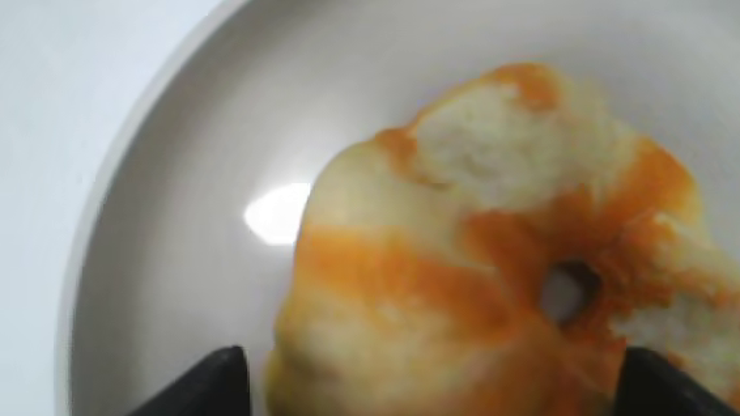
Q: Bucketing x into two bins where bin 0 is the left half, which does the croissant located at (x=496, y=312) fall in, column 1 or column 0?
A: column 1
Q: Were the photo reflected across its vertical midline, where would the plate located at (x=183, y=194) end up, right or left?
A: right
